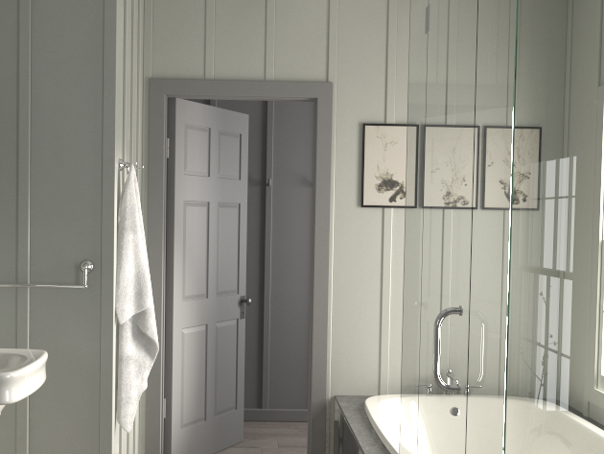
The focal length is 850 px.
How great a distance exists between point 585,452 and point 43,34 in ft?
9.10

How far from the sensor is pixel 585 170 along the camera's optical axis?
1.86 m

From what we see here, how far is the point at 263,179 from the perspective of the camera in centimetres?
600

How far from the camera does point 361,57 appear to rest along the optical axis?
4.72 metres

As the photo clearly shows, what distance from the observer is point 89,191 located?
3.62 meters

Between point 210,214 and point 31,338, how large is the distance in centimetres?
165

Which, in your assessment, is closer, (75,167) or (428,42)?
(428,42)

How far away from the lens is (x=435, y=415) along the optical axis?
2500 millimetres

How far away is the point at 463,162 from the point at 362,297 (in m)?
2.54

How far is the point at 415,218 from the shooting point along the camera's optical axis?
113 inches

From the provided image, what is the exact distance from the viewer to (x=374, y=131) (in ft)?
15.5

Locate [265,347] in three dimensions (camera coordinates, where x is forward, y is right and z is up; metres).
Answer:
(5.99, -0.26, -0.86)

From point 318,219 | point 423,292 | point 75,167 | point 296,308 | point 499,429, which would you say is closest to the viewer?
point 499,429

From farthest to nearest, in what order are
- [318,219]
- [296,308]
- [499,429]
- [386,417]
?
[296,308], [318,219], [386,417], [499,429]

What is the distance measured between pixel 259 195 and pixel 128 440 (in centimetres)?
231

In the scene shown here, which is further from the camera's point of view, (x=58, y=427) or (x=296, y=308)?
(x=296, y=308)

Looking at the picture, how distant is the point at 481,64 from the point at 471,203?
1.12 feet

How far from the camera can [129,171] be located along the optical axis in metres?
3.77

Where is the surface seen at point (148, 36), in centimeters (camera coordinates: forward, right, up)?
(463, -84, 104)

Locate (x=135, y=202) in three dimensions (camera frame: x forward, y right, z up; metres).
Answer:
(3.76, -0.74, 0.11)

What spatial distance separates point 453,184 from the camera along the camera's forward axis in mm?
2359

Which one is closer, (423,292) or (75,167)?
(423,292)

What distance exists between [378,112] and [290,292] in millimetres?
1764
